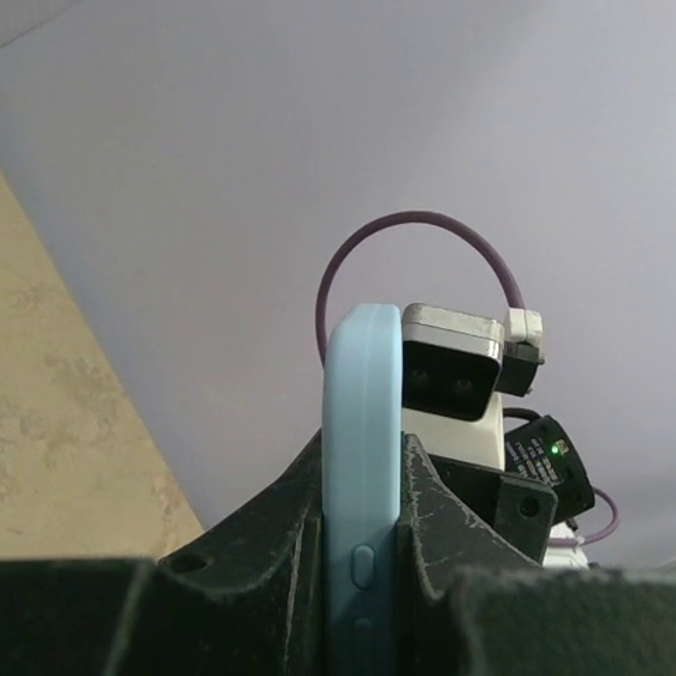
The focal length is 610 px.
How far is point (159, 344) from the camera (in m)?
0.81
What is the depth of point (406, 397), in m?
0.26
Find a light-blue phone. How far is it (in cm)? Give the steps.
Location: (361, 380)
Edge pixels: (323, 490), (399, 490)
Span in pixels = 399 - 323 = 76 px
True span ~ 1.2 cm
Distance from the camera = focal length * true span / span in pixels = 610 * 1.2 / 76 = 9.6 cm
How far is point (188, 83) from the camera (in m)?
0.78
